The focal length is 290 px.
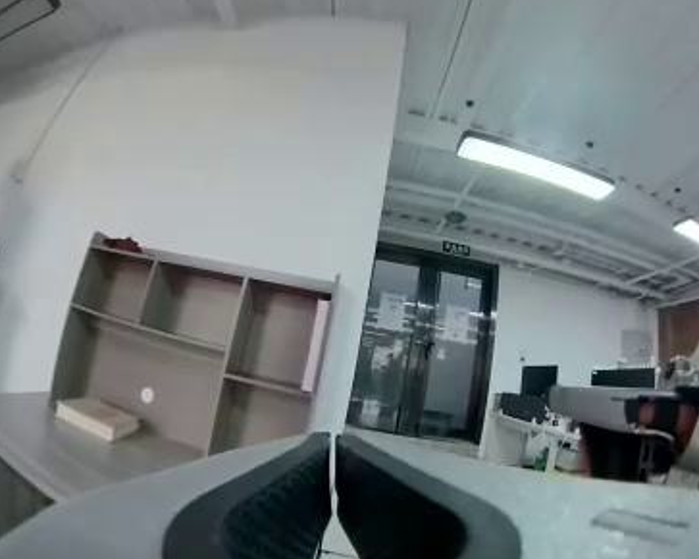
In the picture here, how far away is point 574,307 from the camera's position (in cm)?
365.6

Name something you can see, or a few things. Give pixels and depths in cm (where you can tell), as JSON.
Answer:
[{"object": "worktop", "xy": [24, 440]}, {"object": "tan book", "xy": [95, 421], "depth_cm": 60.1}, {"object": "pink book", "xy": [318, 344], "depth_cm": 72.1}, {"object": "shelf", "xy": [197, 344]}]

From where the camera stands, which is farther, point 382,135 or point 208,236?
point 382,135

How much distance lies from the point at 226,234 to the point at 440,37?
164.2 cm

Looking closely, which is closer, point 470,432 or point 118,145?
point 118,145

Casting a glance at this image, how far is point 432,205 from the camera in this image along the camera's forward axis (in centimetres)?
280.4

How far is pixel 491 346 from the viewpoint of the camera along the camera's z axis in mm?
3526

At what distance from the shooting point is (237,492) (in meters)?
0.062

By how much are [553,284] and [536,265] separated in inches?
22.08

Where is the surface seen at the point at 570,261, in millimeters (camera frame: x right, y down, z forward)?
(2957, -267, 3404)

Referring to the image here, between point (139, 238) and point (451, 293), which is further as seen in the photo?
point (451, 293)

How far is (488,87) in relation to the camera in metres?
1.641

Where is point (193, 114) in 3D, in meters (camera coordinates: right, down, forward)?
(-0.683, -0.746, 1.102)

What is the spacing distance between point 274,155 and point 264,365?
2.532ft

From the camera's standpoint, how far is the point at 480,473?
2.80 inches

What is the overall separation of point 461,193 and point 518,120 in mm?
828

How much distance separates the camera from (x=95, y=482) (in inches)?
15.69

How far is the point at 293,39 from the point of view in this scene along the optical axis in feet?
4.145
